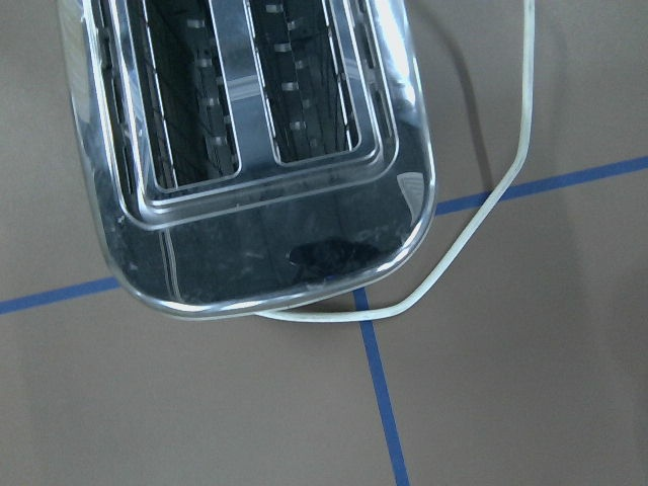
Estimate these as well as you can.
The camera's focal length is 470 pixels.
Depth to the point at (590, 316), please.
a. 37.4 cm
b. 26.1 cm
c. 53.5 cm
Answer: a. 37.4 cm
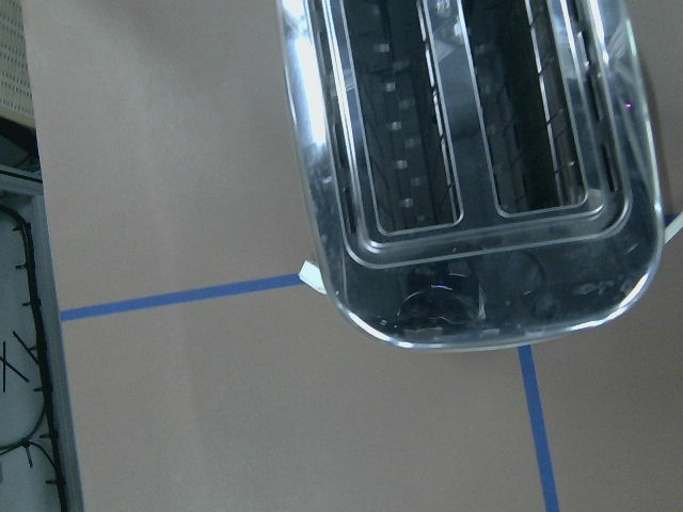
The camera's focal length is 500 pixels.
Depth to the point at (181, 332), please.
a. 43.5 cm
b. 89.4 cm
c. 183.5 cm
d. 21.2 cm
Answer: a. 43.5 cm
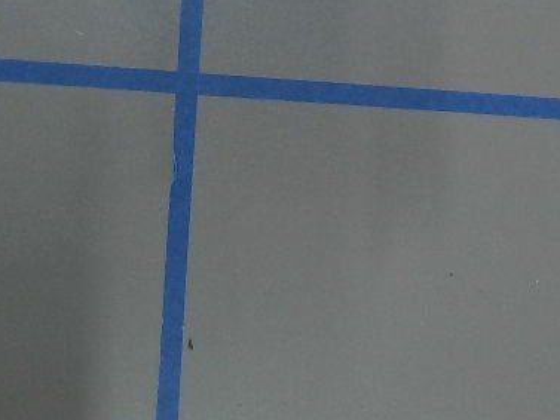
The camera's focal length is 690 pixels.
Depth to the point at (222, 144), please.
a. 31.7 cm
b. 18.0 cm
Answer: a. 31.7 cm
